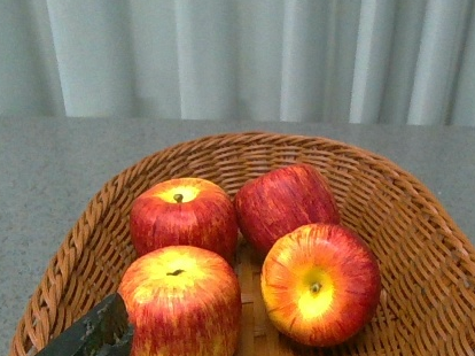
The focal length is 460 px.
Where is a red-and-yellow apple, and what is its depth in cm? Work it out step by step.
Pixel: (181, 211)
Edges: (130, 214), (235, 221)
Apparent size = √((235 - 130)² + (221 - 214)²) = 105 px
Real size ≈ 6.8 cm
Distance = focal length · real size / apparent size = 460 · 6.8 / 105 = 29.8 cm
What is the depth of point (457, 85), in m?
0.646
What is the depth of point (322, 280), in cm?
24.8
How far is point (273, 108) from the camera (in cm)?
66.5
